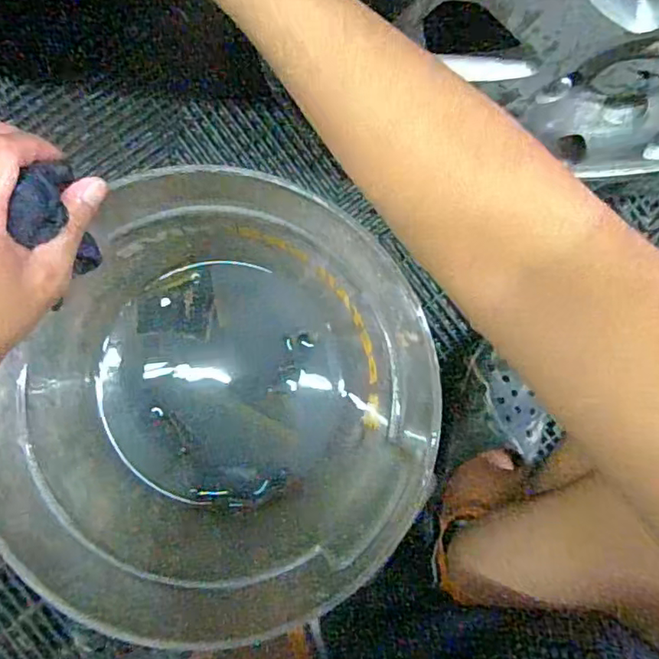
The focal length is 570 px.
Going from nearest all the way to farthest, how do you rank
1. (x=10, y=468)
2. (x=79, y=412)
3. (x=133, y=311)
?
(x=10, y=468)
(x=79, y=412)
(x=133, y=311)

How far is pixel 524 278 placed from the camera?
0.25m

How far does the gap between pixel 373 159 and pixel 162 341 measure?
1.296 feet

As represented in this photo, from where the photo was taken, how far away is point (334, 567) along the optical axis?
39.7 cm

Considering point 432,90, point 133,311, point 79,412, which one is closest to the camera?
point 432,90

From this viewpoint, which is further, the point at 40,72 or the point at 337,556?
the point at 40,72

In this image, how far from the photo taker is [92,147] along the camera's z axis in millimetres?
646

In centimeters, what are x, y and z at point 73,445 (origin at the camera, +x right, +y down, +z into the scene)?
(-22.1, 9.9, 48.3)

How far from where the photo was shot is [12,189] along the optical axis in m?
0.29

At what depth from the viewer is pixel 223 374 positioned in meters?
0.62

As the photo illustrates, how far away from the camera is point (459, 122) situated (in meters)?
0.25

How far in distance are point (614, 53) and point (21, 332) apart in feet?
1.48

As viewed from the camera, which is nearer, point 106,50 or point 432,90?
point 432,90

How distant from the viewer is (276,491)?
596 mm

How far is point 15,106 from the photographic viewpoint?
2.069 ft

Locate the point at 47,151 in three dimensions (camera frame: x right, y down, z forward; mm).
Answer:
(-164, -103, 319)

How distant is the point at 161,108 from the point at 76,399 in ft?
1.17

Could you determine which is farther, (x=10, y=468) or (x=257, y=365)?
(x=257, y=365)

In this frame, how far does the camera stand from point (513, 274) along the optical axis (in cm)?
25.3

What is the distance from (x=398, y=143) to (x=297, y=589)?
11.81 inches

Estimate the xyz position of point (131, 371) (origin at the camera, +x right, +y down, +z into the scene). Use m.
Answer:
(-0.208, 0.044, 0.587)

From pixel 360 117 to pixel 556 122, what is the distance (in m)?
0.31

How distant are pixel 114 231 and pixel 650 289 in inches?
14.62
